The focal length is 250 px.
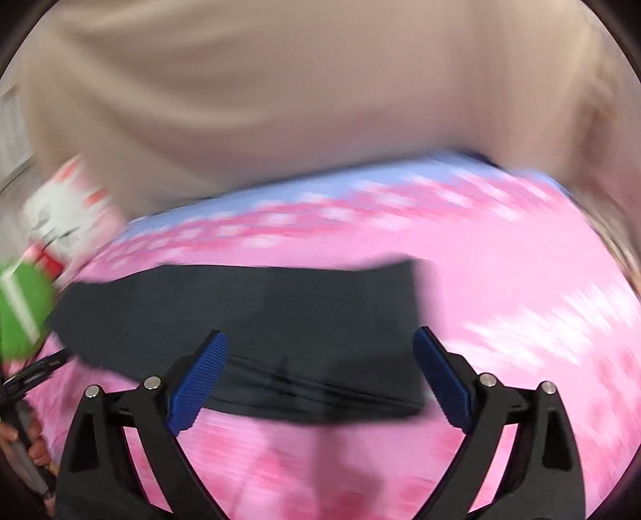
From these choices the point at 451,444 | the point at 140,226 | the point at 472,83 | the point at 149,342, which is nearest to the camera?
the point at 451,444

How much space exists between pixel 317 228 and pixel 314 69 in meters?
0.253

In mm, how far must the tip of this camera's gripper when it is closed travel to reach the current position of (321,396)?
81

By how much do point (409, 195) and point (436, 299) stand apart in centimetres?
20.7

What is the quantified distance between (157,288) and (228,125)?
0.977 feet

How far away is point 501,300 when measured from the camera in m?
0.195

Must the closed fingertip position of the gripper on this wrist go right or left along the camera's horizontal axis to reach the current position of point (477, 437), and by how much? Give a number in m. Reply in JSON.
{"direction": "right", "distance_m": 0.041}

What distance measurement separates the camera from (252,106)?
1.113 ft

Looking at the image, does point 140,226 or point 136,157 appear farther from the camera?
point 140,226

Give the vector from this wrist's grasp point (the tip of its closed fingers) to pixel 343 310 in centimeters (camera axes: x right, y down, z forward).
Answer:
(2.2, 1.0, 10.3)

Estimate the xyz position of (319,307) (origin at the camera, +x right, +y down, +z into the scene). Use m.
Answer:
(0.000, 0.045, 0.241)

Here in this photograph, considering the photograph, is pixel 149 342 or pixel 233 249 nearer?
pixel 149 342

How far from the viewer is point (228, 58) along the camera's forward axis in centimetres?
26.7

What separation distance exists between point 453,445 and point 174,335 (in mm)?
296

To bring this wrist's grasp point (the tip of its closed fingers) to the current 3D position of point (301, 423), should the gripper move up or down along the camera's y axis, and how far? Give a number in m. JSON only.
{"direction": "down", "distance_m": 0.088}

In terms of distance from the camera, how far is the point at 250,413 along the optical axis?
0.171 metres

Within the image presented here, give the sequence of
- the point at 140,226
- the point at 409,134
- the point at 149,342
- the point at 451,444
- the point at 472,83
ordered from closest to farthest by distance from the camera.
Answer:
the point at 451,444
the point at 149,342
the point at 472,83
the point at 409,134
the point at 140,226

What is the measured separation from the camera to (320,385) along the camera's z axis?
18.0cm

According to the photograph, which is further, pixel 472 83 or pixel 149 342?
pixel 472 83

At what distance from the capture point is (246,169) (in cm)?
47.3

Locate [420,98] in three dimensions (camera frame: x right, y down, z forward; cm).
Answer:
(17.5, -28.4, 33.5)

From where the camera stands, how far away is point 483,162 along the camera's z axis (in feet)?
1.318

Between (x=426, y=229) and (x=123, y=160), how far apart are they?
0.681 m

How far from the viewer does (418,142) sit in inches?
16.81

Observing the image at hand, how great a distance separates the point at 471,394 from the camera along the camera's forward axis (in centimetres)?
6.2

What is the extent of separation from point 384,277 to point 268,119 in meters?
0.319

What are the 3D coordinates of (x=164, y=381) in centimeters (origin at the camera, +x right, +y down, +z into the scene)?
(-5.6, 4.3, 6.8)
